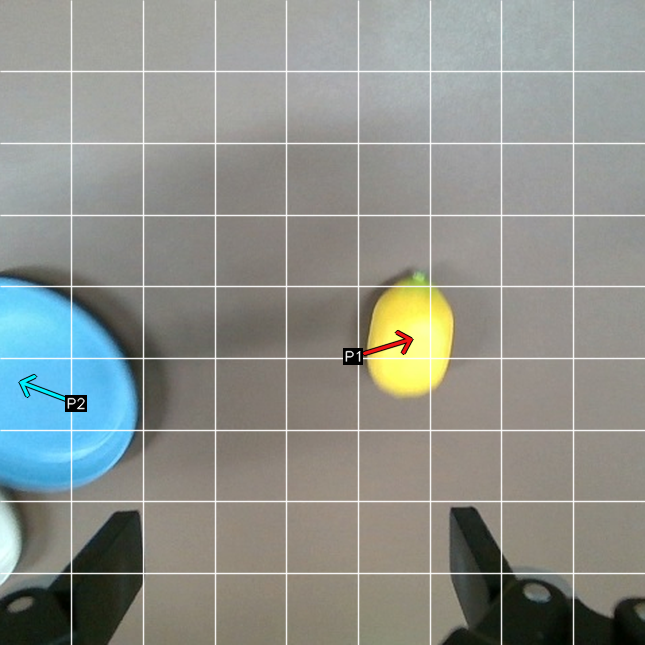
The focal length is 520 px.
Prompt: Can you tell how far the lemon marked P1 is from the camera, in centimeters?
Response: 34.5

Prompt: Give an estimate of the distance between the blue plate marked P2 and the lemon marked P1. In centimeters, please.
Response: 34.0

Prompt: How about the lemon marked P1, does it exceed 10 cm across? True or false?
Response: false

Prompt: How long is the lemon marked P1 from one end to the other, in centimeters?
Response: 8.7

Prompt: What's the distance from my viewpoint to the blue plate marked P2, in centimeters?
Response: 44.9

